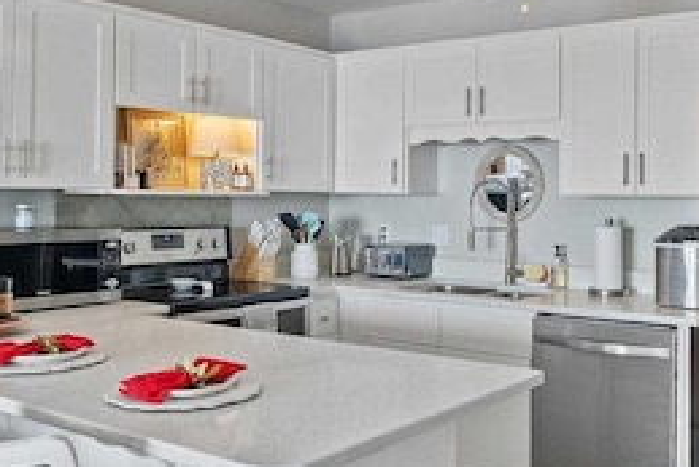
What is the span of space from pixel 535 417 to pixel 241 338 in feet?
5.03

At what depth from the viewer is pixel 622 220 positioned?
4110 millimetres

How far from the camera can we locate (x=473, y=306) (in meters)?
3.87

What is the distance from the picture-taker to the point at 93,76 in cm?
377

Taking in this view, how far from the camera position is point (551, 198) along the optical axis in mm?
4386

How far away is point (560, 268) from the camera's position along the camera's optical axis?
13.9 ft

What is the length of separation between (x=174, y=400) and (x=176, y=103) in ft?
8.00

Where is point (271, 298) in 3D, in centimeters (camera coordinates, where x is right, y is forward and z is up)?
(-35, 412, -30)

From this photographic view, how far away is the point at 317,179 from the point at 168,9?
1.18 metres

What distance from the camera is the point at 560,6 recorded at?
4.37 m

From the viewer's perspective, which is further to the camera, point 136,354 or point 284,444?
point 136,354

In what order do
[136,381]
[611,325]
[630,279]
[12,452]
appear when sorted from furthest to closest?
[630,279] > [611,325] > [136,381] > [12,452]

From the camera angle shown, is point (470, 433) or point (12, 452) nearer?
point (12, 452)

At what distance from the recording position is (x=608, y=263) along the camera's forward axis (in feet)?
12.7

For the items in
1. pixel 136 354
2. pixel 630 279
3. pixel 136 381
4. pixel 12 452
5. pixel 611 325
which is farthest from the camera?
pixel 630 279

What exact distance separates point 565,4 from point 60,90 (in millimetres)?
2487

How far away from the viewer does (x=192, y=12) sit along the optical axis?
4.58 metres

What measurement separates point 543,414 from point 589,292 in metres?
0.72

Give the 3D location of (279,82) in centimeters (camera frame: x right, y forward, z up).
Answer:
(-35, 458, 81)

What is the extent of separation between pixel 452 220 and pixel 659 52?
1589 mm

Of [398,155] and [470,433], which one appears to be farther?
[398,155]

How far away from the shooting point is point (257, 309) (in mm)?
4069

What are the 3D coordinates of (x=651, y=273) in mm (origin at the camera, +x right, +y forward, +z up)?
(1474, 3986, -196)
